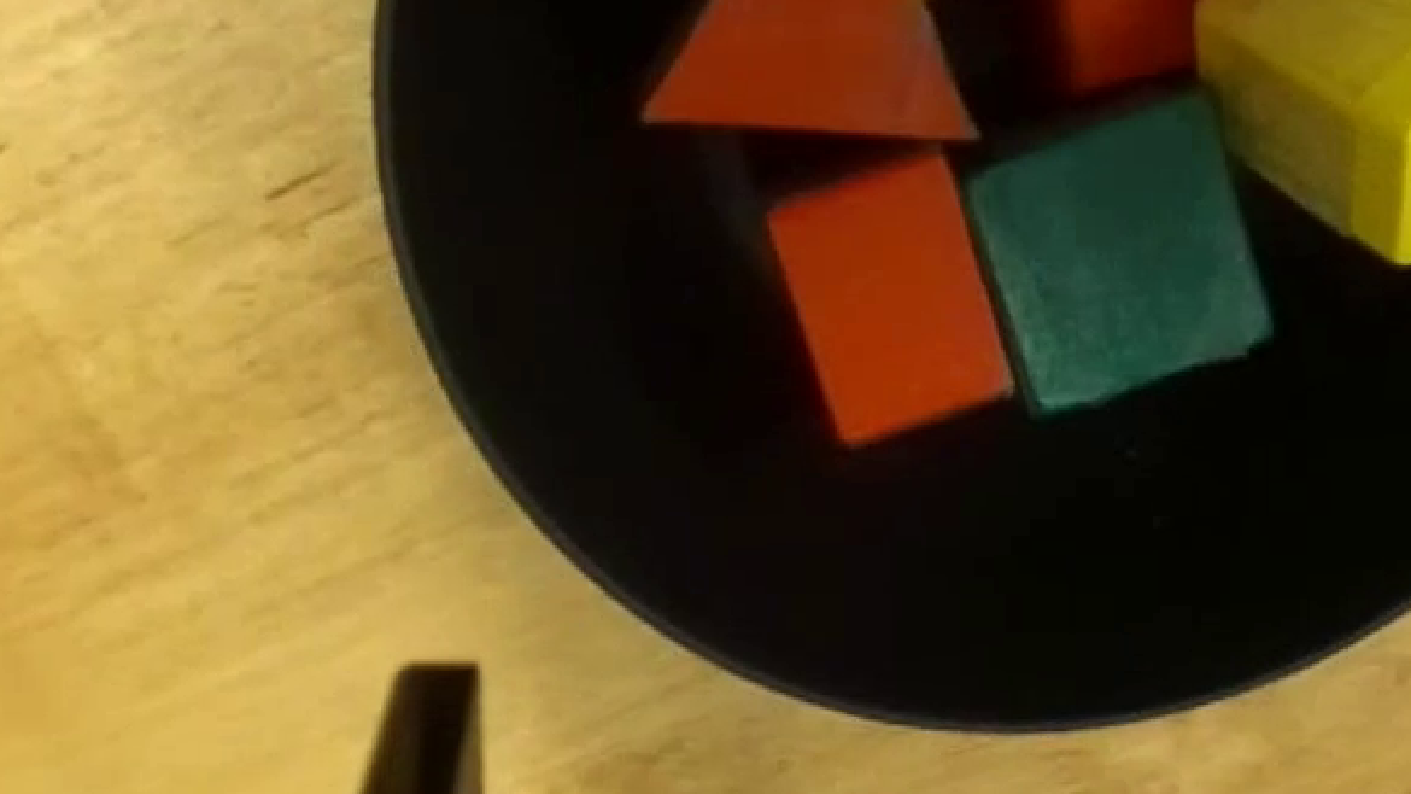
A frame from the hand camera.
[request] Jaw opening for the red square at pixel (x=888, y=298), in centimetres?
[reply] 2.7
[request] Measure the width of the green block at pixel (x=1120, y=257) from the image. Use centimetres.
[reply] 3.7
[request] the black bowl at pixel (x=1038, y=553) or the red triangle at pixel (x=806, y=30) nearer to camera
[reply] red triangle
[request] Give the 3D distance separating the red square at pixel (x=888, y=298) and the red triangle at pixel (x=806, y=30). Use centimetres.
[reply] 4.0
